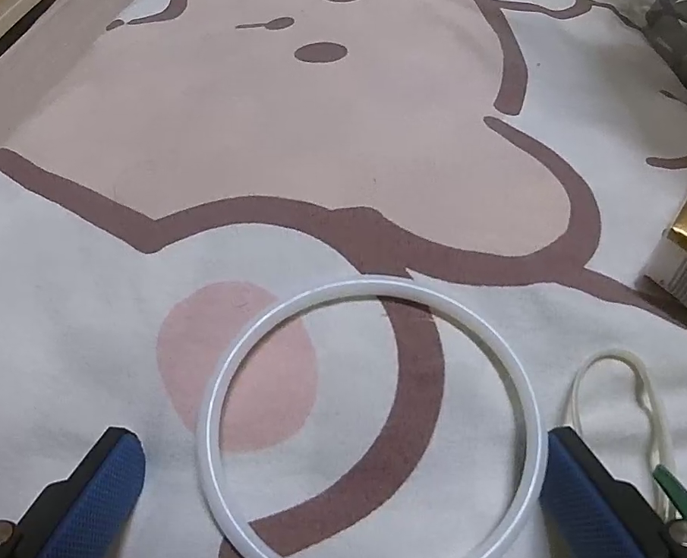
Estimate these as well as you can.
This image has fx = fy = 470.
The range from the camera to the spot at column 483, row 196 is 14.6 centimetres.
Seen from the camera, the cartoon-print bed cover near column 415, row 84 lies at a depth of 18.7 centimetres.
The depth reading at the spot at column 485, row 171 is 15.4 centimetres.
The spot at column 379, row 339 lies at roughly 11.5 centimetres from the camera.
